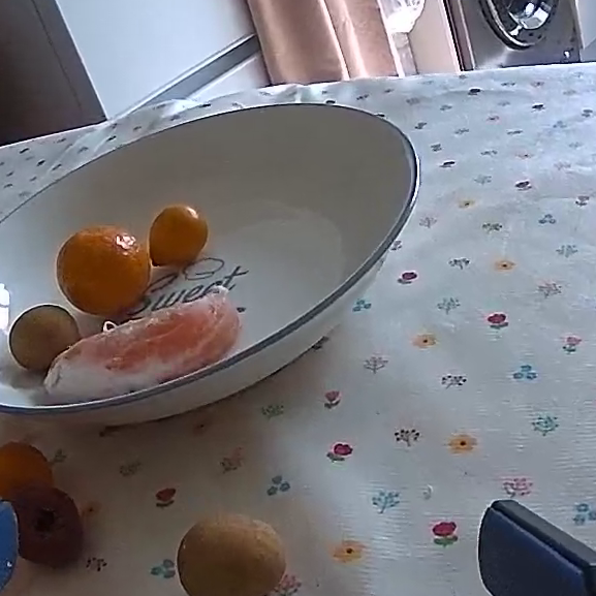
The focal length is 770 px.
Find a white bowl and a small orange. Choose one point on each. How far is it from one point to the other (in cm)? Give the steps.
White bowl: pixel (304, 194), depth: about 33.8 cm
Small orange: pixel (103, 269), depth: about 30.7 cm
Difference in the image plane: about 9.0 cm
Depth difference = 33.8 - 30.7 = 3.1 cm
Straight-line distance = sqrt(difference in the image plane^2 + depth difference^2) = sqrt(9.0^2 + 3.1^2) = 9.5 cm
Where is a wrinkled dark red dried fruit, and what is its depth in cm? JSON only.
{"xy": [52, 525], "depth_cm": 22.6}
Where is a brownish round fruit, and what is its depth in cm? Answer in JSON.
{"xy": [229, 563], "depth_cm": 18.8}
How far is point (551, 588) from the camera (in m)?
0.099
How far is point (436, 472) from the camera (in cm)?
21.1
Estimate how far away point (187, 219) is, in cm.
33.0
